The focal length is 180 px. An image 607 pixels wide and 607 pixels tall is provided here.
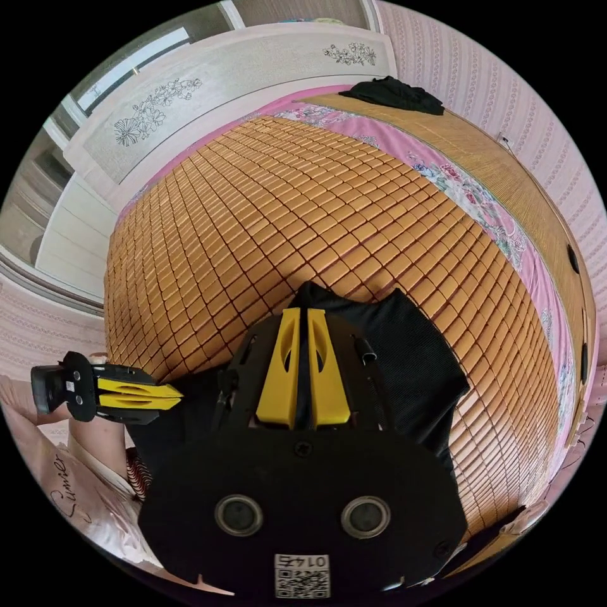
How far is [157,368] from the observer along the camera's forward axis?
23.6cm

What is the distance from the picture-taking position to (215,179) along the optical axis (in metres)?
0.335

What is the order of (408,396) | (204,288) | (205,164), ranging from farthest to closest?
1. (205,164)
2. (204,288)
3. (408,396)

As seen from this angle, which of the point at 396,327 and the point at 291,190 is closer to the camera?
the point at 396,327

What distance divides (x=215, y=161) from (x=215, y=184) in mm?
144

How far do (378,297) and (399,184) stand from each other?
24.3 centimetres

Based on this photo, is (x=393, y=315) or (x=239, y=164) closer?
(x=393, y=315)

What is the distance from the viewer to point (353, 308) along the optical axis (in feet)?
0.689

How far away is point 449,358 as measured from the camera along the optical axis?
0.177 meters

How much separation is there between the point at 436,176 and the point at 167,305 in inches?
24.11

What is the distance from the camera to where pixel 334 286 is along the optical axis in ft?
0.742

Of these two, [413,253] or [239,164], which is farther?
[239,164]

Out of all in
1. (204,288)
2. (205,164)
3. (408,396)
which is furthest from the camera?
(205,164)

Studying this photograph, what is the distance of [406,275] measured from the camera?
0.217m

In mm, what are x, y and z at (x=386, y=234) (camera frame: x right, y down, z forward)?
(123, -112, 237)

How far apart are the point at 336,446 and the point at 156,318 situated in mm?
362

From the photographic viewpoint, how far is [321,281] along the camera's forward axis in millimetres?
230

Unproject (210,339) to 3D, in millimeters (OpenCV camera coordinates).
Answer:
(-138, 46, 234)

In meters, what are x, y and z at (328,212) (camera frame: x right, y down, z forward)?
(0.037, -0.153, 0.258)

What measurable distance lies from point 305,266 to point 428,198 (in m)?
0.279

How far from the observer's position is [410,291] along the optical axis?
0.211m

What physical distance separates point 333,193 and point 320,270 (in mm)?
158

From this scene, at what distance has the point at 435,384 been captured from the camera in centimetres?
17.8
